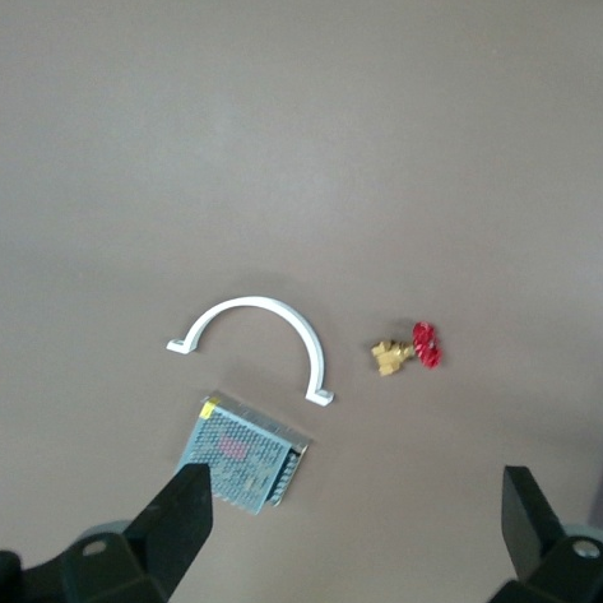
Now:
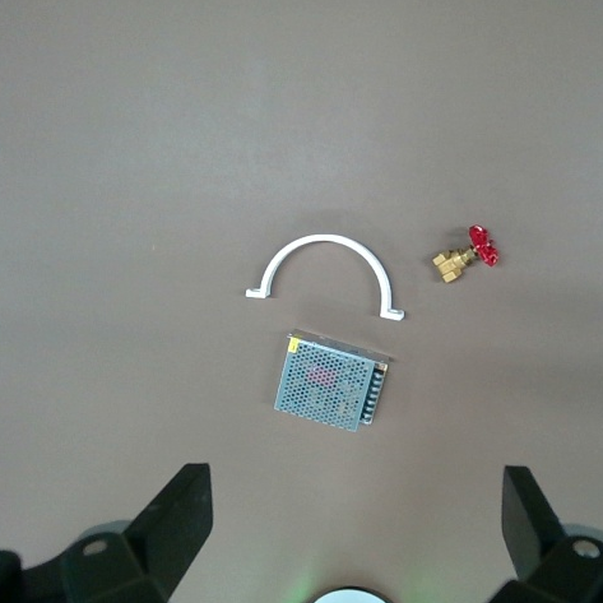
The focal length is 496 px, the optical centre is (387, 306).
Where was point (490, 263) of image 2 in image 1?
[430, 364]
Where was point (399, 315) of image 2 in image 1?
[327, 398]
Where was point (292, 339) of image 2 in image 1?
[207, 404]
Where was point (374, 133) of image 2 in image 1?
[335, 204]
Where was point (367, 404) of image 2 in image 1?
[277, 485]
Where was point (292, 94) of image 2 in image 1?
[257, 147]
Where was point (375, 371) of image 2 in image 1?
[291, 452]
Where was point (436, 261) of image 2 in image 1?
[375, 352]
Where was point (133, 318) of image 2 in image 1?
[44, 344]
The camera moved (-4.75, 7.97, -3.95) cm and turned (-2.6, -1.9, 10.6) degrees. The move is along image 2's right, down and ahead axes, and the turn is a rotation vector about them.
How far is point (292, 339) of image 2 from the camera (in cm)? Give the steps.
In image 1: (207, 404)
Lens distortion: small
Without the rotation = (207, 404) rotated by (2.6, 1.9, -10.6) degrees = (245, 409)
Parallax in y = 409 − 339 = 70 px
Pixels from centre = 409 − 306 = 103 px
Depth = (focal length × move down − pixels from centre × move ahead) / parallax = (496 × 7.97 − 103 × (-3.95)) / 70 = (3953.12 − (-406.85)) / 70 = 4359.97 / 70 = 62.3 cm
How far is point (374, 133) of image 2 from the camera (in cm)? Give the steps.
In image 1: (335, 204)
Lens distortion: small
Without the rotation = (335, 204) rotated by (2.6, 1.9, -10.6) degrees = (331, 191)
Parallax in y = 191 − 133 = 58 px
Pixels from centre = 191 − 306 = -115 px
Depth = (focal length × move down − pixels from centre × move ahead) / parallax = (496 × 7.97 − (-115) × (-3.95)) / 58 = (3953.12 − 454.25) / 58 = 3498.87 / 58 = 60.3 cm
